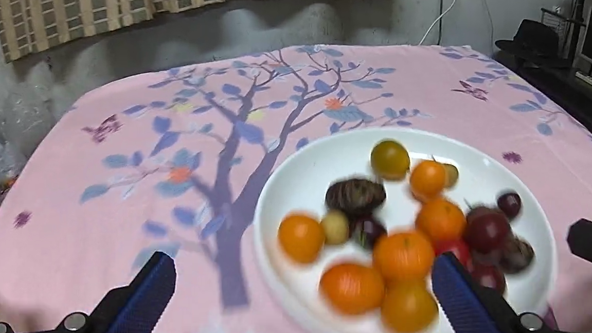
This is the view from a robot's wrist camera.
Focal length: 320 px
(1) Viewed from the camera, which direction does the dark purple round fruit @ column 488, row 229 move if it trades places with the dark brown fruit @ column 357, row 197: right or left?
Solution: left
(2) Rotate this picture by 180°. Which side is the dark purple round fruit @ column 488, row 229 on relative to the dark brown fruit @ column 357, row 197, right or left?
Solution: left
